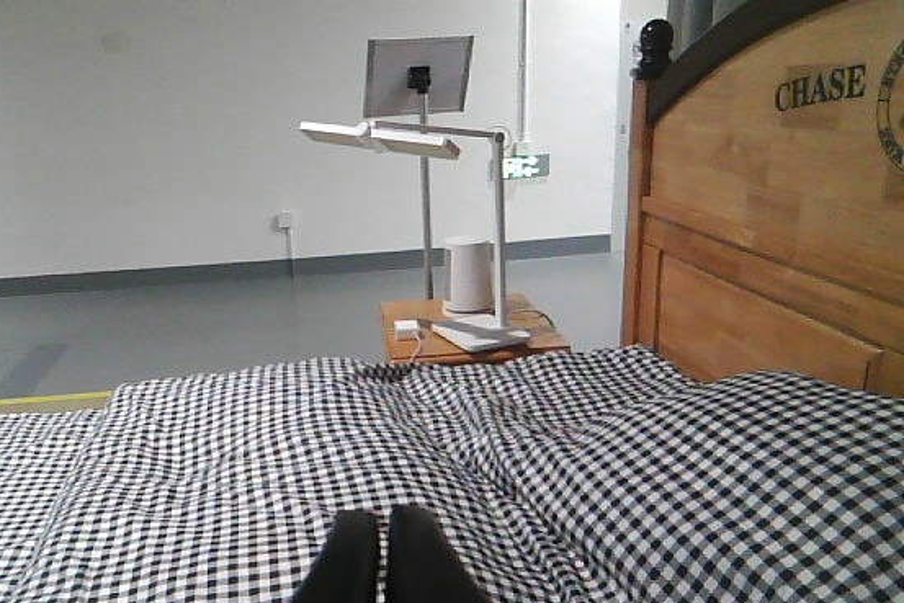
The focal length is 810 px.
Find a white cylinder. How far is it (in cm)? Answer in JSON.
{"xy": [466, 272], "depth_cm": 197.2}
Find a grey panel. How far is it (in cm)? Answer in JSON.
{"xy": [417, 74], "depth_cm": 214.0}
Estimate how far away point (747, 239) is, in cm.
115.3
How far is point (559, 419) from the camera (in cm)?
127.4
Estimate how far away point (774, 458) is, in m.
0.786
